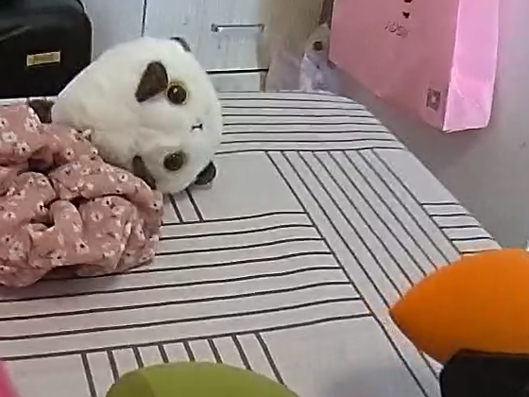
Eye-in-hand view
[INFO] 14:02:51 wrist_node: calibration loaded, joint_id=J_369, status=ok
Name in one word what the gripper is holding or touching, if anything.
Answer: Nothing
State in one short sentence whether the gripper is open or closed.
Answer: The gripper appears to be open.
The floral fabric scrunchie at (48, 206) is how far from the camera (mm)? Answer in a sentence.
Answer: The floral fabric scrunchie at (48, 206) sits about 290 mm away.
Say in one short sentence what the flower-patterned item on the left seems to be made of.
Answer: It seems to be made of soft, gathered fabric.
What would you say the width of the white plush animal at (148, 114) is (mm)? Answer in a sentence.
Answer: My estimate is 63 mm.
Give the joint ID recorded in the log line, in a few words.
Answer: Joint ID J_369
